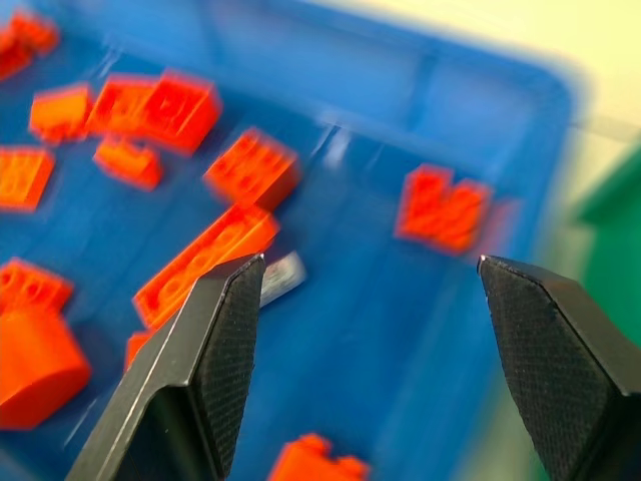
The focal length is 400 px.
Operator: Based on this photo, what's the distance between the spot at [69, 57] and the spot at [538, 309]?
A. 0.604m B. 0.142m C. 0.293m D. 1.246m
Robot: C
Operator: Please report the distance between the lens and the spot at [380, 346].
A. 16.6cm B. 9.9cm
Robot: A
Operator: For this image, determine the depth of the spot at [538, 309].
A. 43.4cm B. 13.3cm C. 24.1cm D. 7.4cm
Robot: D
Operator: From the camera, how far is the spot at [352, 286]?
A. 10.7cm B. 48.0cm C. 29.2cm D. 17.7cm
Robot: D
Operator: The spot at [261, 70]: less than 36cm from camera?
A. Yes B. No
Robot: A
